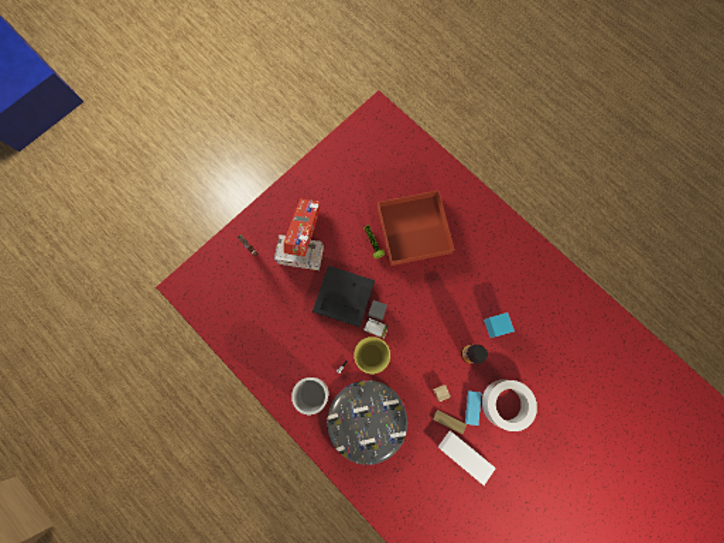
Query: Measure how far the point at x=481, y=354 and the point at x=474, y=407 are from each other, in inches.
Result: 6 inches.
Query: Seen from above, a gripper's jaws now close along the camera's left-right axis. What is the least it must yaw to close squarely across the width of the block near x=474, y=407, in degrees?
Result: 8 deg.
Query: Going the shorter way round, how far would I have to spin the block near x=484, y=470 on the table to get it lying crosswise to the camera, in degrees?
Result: 39 deg.
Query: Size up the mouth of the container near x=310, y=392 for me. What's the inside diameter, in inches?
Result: 3 inches.
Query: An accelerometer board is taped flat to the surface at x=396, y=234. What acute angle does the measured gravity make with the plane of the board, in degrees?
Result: 90 deg.
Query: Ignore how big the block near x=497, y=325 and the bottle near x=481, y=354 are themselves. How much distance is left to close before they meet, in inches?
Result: 2 inches.
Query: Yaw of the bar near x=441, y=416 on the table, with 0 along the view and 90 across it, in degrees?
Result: 65 deg.
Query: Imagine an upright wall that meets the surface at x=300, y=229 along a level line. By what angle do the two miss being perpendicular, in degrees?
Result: 29 deg.
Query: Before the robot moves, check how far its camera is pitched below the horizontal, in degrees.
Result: 78 deg.
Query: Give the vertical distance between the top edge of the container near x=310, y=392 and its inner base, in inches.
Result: 3 inches.
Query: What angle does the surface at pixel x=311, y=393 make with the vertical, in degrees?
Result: 90 deg.
